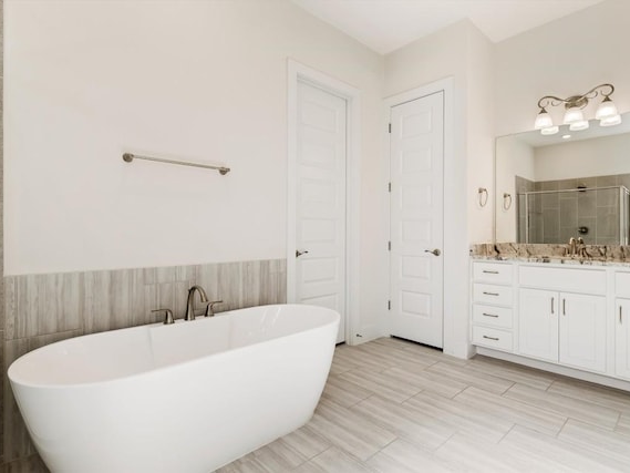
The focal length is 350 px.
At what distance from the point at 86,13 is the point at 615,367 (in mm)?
3805

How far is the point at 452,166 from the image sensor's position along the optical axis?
9.94ft

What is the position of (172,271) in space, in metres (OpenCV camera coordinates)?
(-0.87, 0.22, 2.19)

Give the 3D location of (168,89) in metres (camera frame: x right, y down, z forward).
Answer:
(-0.88, -0.89, 2.18)

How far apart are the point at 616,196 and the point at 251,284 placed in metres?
2.89

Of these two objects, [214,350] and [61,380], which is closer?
[61,380]

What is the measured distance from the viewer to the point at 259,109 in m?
2.62

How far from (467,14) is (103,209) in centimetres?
311

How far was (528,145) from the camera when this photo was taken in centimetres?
313

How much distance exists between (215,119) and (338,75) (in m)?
1.35

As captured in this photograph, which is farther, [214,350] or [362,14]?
[362,14]

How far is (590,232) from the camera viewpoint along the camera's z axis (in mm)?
2770

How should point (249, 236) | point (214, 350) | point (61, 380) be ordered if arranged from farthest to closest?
point (249, 236) > point (214, 350) > point (61, 380)

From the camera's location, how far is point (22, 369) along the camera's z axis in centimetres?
136

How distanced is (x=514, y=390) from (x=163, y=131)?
2.84 meters

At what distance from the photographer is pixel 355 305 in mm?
3341

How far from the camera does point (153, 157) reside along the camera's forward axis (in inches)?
82.6

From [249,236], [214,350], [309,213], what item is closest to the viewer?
[214,350]

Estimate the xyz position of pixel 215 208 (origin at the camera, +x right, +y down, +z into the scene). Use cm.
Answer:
(-66, -19, 239)

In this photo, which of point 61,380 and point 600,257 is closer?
point 61,380

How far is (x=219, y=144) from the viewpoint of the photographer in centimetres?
241

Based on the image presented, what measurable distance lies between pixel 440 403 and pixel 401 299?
135cm

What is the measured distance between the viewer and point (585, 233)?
2801 millimetres
